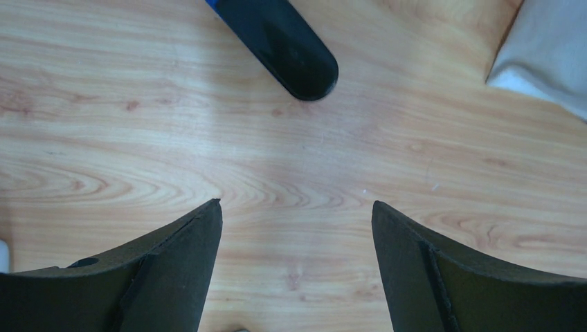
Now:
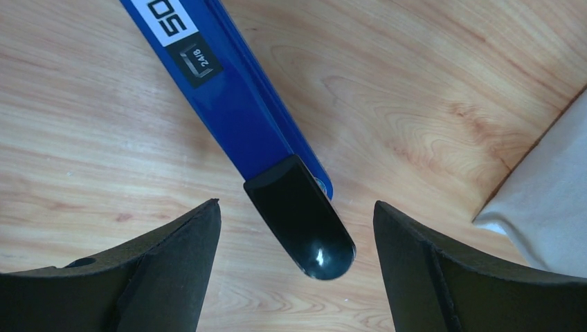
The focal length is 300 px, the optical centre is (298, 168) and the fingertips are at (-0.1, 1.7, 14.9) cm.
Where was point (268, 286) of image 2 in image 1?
[280, 176]
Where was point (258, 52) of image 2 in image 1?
out of view
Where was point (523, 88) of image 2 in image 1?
out of view
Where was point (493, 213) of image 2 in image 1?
[506, 60]
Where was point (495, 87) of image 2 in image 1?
out of view
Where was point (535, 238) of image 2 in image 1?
[550, 66]
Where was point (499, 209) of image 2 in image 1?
[511, 54]
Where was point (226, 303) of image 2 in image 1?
[243, 198]
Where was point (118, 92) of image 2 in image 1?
out of view
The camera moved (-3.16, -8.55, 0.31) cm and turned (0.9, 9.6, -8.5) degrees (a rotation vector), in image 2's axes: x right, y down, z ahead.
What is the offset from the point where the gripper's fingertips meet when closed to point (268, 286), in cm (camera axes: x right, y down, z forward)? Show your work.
In image 1: (280, 176)
Lens distortion: small
Without the rotation = (280, 176) rotated by (-0.9, -9.6, 8.5) degrees = (227, 174)
Disparity in y = 174 - 286 = -112 px
Pixels from centre = 174 - 168 = 6 px
Depth = (focal length × move down - pixels from centre × move ahead) / disparity = (300 × (-8.55) - 6 × 0.31) / (-112) = (-2565 - 1.86) / (-112) = -2566.86 / (-112) = 22.9 cm
Right of the camera = (x - centre x) × depth / focal length = (268 - 298) × 22.9 / 300 = -2.3 cm
Down from the camera = (y - centre y) × depth / focal length = (286 - 168) × 22.9 / 300 = 9.0 cm
Offset = (right, down, depth) - fingertips = (-2.3, 9.0, 22.9) - (-0.1, 1.7, 14.9) = (-2.2, 7.3, 8.0) cm
Between the fingers? no
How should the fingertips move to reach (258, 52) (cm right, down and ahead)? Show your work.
In image 1: out of view, so can't triangulate
Depth by eye ≈ 14.3 cm
Right of the camera = (x - centre x) × depth / focal length = (258 - 298) × 14.3 / 300 = -1.9 cm
Down from the camera = (y - centre y) × depth / focal length = (52 - 168) × 14.3 / 300 = -5.5 cm
Offset = (right, down, depth) - fingertips = (-1.9, -5.5, 14.3) - (-0.1, 1.7, 14.9) = (-1.8, -7.2, -0.6) cm
Between the fingers? no
